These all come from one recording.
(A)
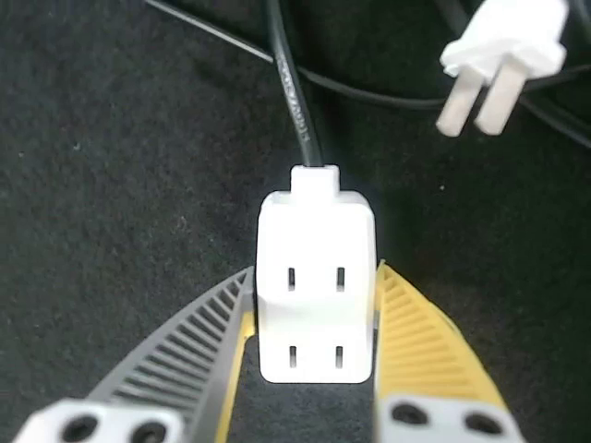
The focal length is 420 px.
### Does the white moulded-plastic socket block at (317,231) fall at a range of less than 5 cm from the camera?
no

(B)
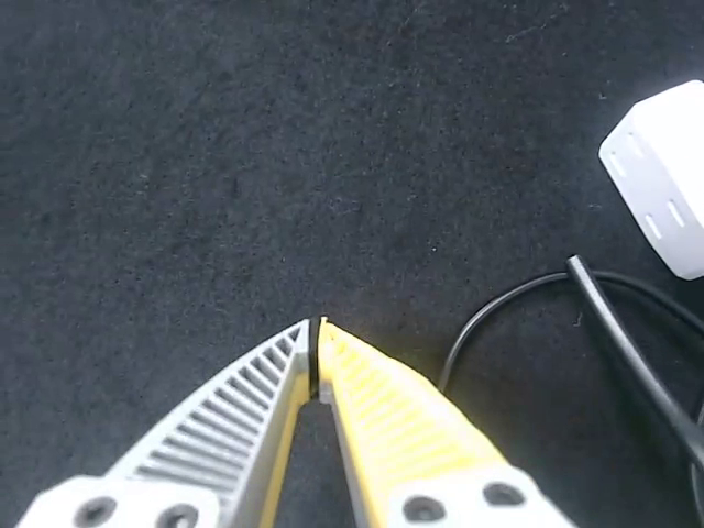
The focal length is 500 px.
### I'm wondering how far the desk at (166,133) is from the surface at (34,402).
about 9.5 cm

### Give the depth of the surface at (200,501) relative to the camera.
about 7.1 cm

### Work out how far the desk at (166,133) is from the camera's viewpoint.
about 17.3 cm

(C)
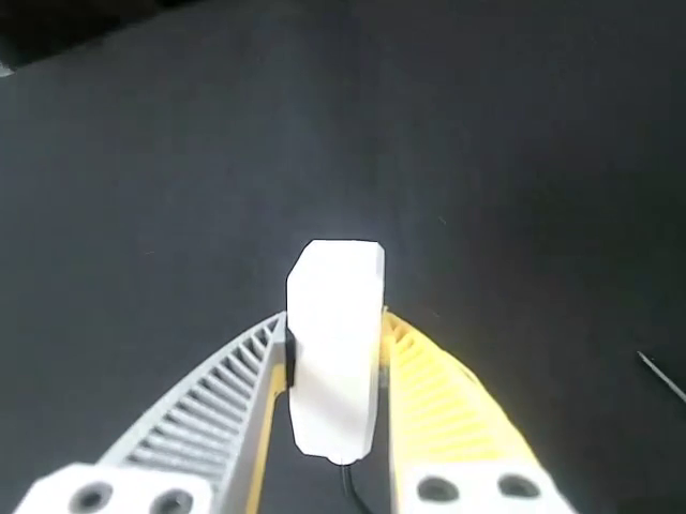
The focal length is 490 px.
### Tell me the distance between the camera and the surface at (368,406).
about 12.7 cm

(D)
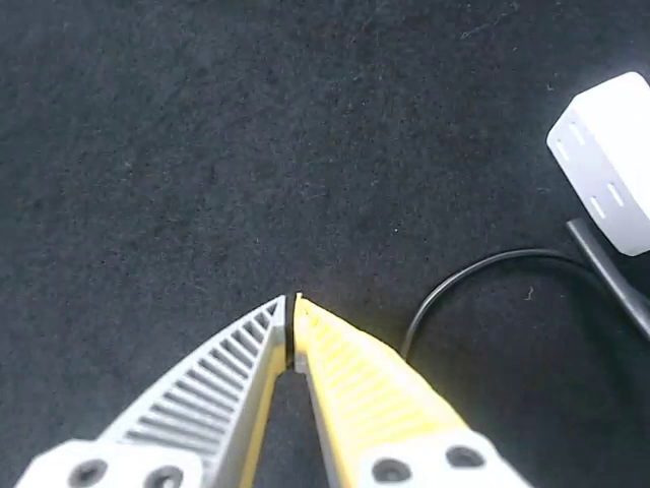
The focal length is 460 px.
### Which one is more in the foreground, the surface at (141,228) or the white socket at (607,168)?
the white socket at (607,168)

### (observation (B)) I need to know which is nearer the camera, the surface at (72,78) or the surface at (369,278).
the surface at (369,278)

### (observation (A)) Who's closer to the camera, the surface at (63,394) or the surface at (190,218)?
the surface at (190,218)

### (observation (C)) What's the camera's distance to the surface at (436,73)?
about 26.1 cm

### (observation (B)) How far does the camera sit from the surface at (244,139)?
about 17.0 cm

